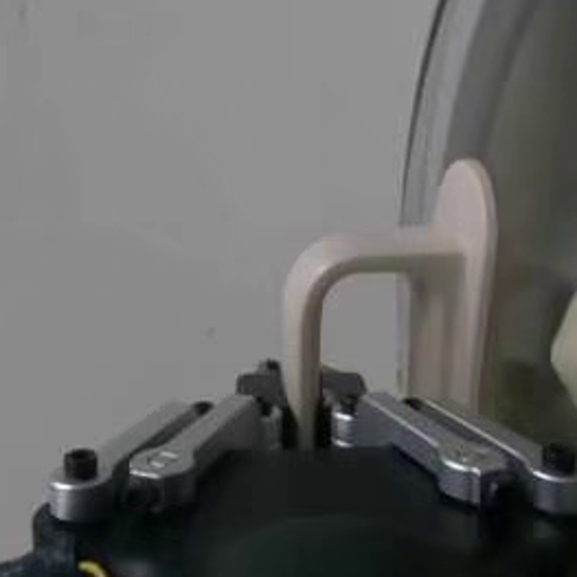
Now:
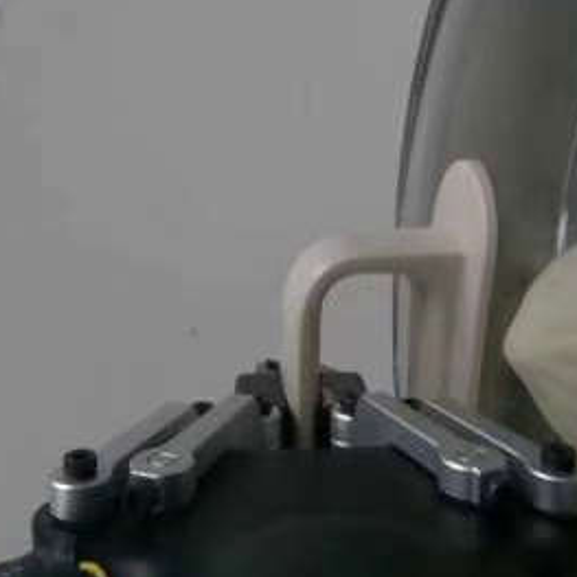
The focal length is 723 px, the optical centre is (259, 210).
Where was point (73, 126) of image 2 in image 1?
[94, 115]
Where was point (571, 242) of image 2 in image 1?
out of view
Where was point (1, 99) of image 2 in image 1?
[22, 86]
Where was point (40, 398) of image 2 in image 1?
[52, 387]
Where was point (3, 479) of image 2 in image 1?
[11, 467]
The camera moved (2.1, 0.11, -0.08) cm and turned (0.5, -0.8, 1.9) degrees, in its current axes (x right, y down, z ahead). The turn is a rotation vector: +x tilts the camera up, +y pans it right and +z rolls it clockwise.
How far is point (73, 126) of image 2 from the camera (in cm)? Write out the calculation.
Same point in image 1: (94, 115)
Lens distortion: small
Without the rotation = (94, 115) rotated by (-0.5, 0.8, -1.9) degrees = (102, 127)
Parallax in x = 102 - 73 = 29 px
Pixels from centre = 102 - 259 = -157 px
Depth = (focal length * move right - pixels from centre * move ahead) / parallax = (723 * 2.1 - (-157) * (-0.08)) / 29 = (1518.3 - 12.56) / 29 = 1505.74 / 29 = 51.9 cm
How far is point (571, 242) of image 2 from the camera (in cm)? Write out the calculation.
Same point in image 1: out of view, so can't triangulate
Depth: about 29.4 cm
